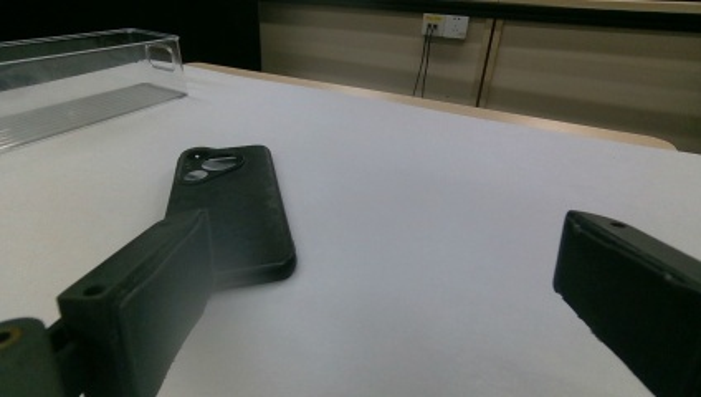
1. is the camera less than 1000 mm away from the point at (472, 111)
yes
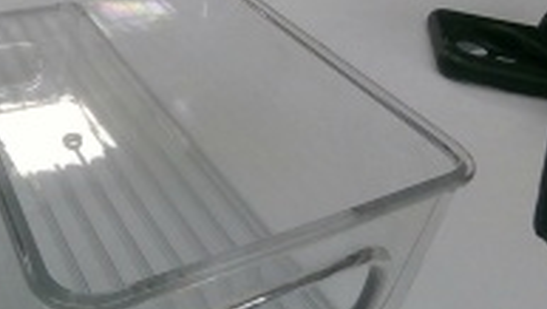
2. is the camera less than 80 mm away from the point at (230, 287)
no
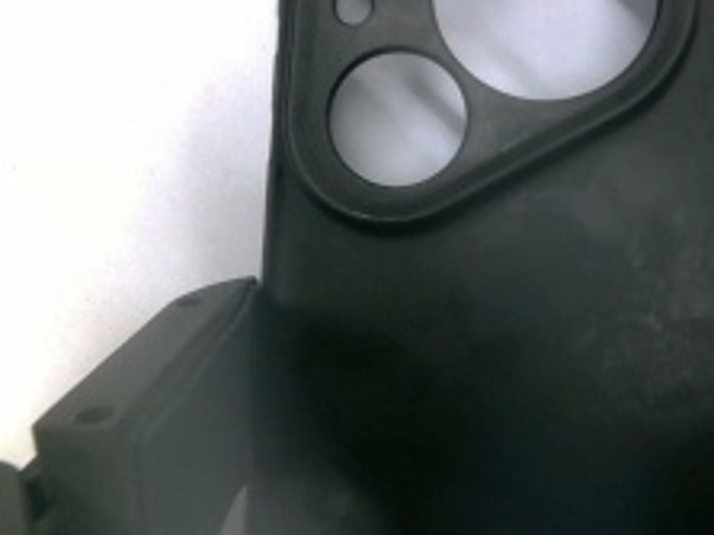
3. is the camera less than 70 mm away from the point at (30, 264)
no
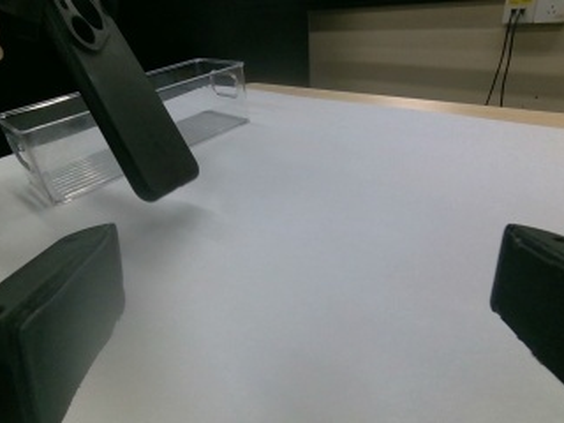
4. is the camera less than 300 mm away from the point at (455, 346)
yes
